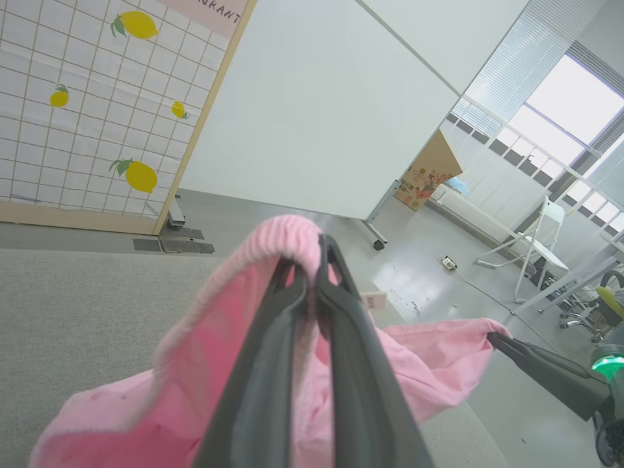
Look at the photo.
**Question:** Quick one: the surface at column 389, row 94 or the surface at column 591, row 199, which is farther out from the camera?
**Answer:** surface at column 591, row 199

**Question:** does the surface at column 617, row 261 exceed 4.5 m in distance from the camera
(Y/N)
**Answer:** N

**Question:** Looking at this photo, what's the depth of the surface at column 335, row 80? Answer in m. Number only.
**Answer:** 1.07

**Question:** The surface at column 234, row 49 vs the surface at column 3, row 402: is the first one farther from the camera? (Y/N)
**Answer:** Y

